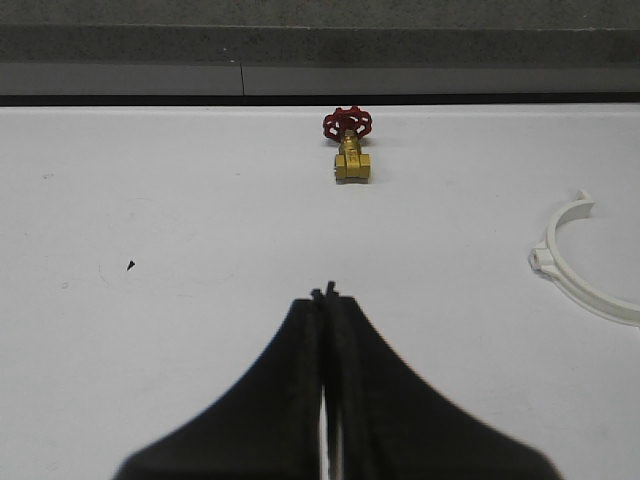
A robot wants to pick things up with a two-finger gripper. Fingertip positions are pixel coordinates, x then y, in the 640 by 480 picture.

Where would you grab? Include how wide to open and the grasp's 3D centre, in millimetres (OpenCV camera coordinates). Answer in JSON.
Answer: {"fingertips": [[316, 158], [387, 164]], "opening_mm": 72, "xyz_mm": [32, -58, 502]}

